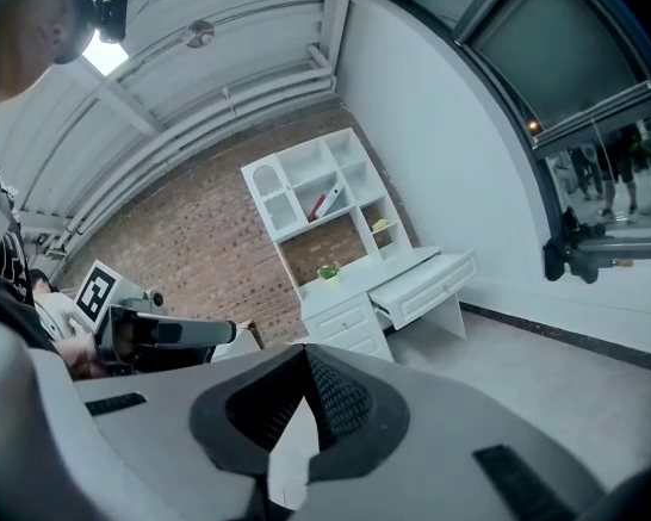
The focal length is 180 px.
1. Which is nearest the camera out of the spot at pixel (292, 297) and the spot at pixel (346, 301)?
spot at pixel (346, 301)
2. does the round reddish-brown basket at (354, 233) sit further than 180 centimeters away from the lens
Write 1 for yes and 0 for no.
round reddish-brown basket not found
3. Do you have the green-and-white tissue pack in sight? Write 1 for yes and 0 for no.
0
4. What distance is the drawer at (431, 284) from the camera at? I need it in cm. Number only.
79.4
